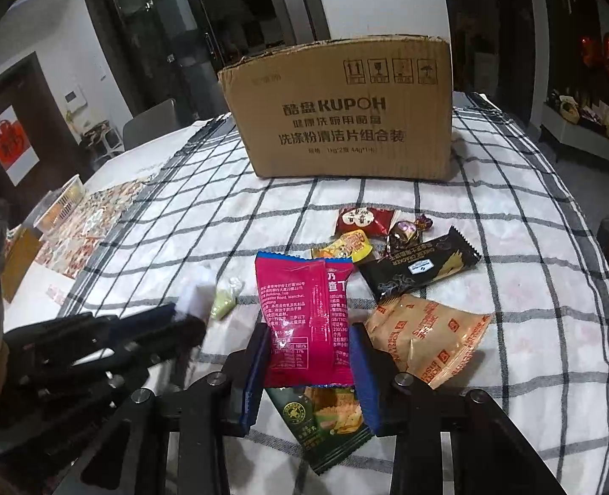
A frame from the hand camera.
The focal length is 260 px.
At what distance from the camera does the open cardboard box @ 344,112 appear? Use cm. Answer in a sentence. From where the picture was taken, the open cardboard box @ 344,112 is about 22.7cm away.
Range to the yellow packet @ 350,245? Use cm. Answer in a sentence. In camera coordinates, the yellow packet @ 350,245 has a depth of 20.0cm.
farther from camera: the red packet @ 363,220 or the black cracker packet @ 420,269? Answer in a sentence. Comparing how far the red packet @ 363,220 and the black cracker packet @ 420,269 are from the camera, the farther is the red packet.
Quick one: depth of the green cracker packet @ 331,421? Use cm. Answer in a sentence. The camera is separated from the green cracker packet @ 331,421 by 12.4cm.
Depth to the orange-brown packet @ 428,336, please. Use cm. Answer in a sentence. Along the camera's viewing axis, the orange-brown packet @ 428,336 is 11.5cm out.
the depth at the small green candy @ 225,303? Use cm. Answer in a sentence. The camera sees the small green candy @ 225,303 at a depth of 20.5cm.
